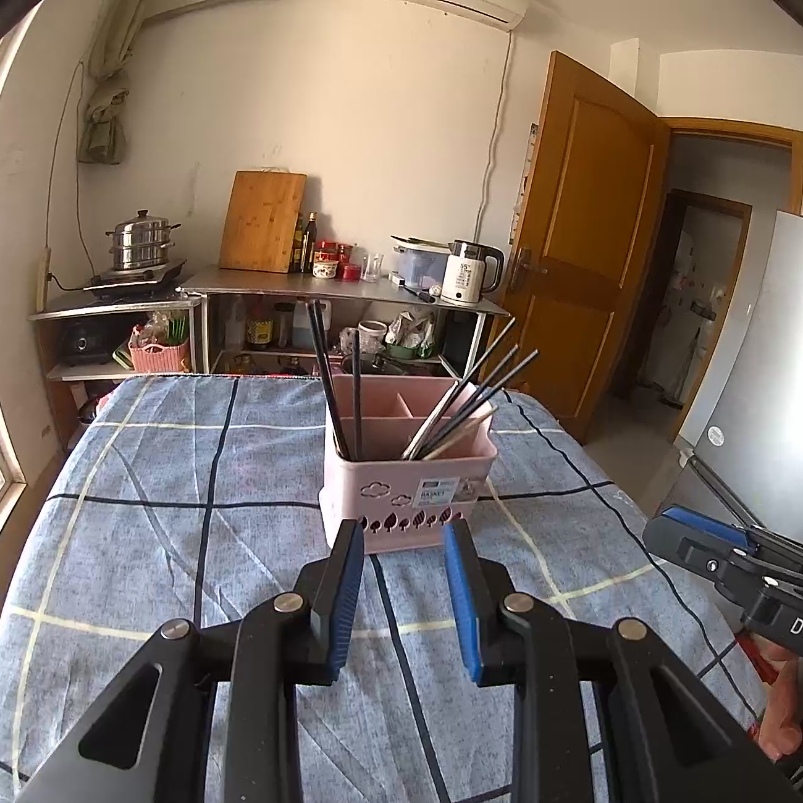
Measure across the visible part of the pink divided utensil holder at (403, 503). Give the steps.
Real span ≈ 17.2 cm
Edge pixels: (406, 549), (410, 377)
Span in pixels = √((410 - 406)² + (549 - 377)²) = 172 px
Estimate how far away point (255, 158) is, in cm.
119.6
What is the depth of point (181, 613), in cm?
24.7
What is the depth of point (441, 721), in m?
0.22
